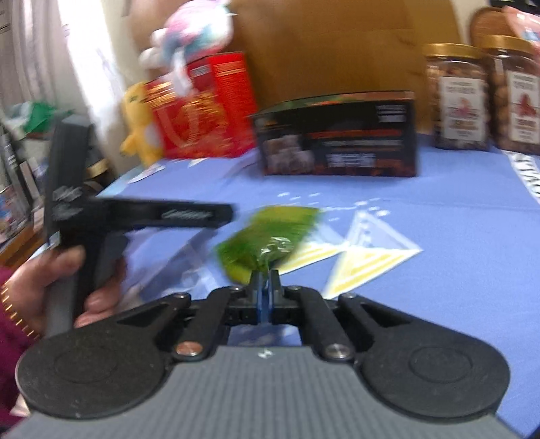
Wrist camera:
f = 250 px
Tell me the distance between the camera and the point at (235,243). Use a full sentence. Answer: Measured from the camera, the point at (235,243) is 17.7cm away.
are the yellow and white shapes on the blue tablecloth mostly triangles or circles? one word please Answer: triangles
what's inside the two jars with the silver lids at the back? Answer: the lids are actually gold
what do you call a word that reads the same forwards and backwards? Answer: it's called a palindrome.
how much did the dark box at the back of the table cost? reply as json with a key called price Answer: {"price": "can't tell from the photo"}
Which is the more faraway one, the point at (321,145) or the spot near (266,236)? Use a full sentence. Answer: Out of the point at (321,145) and the spot near (266,236), the one further from the camera is the point at (321,145).
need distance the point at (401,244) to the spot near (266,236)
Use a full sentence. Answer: The point at (401,244) and the spot near (266,236) sit about 9.7cm from each other.
